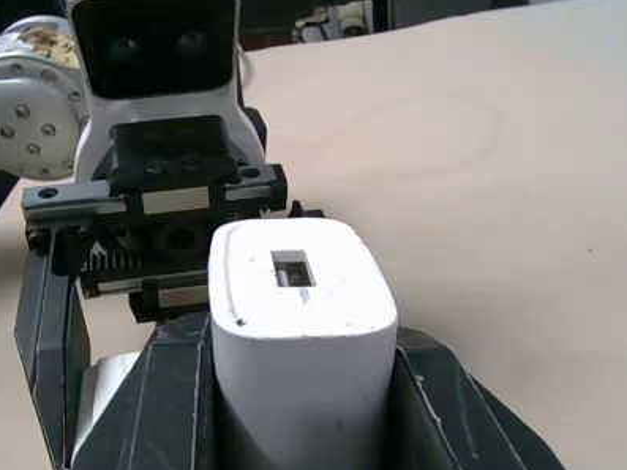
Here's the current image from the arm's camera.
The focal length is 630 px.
Prompt: Is distance camera to pixel (465, 179) smaller than 0.2 metres? Reply YES or NO.
Response: NO

Prompt: How far does the camera sit from pixel (477, 350)? A rough figure will do. Tell me briefly.
Response: From the lens, pixel (477, 350) is about 0.22 metres away.

Prompt: I'd like the distance from the camera to pixel (510, 448). A rough figure will do. Tell me briefly.
Response: Seen from the camera, pixel (510, 448) lies at a depth of 0.07 metres.

Prompt: How far apart are pixel (465, 179) and pixel (318, 417) in real space, point to point? A rough figure will do. Tell me briefly.
Response: The segment joining pixel (465, 179) and pixel (318, 417) has a length of 0.29 metres.

Prompt: Where along the depth axis is pixel (318, 417), counting from the camera? A rough figure will do. Tell me briefly.
Response: The z-distance from the camera to pixel (318, 417) is 0.07 metres.

